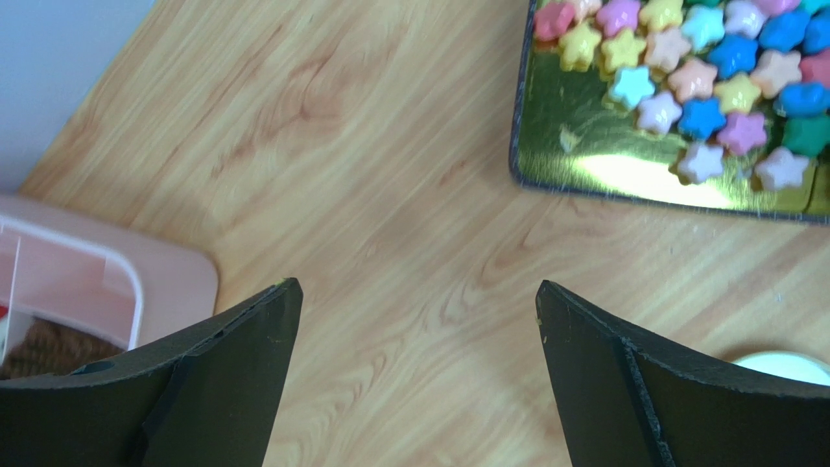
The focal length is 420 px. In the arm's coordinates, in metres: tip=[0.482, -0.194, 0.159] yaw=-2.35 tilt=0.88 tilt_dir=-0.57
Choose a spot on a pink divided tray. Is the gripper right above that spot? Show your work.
Pink divided tray: pixel (93, 277)
Where the gripper would land: (469, 261)
Gap right in the image ≈ -0.299 m
Gap up in the image ≈ -0.022 m
Image right, in the arm's axes = (cos(yaw), sin(yaw)) = (cos(-2.35), sin(-2.35)) = (-0.703, -0.711)
Image up, in the arm's axes = (-sin(yaw), cos(yaw)) = (0.711, -0.703)
Move = gap right · image right + gap up · image up = -0.299 · (-0.703, -0.711) + (-0.022) · (0.711, -0.703) = (0.195, 0.228) m
New position = tip + move = (0.482, -0.194) + (0.195, 0.228) = (0.677, 0.034) m
Length of the move = √(0.195² + 0.228²) = 0.300 m
Lined up (within 0.02 m)? 0.300 ≥ 0.02, so no
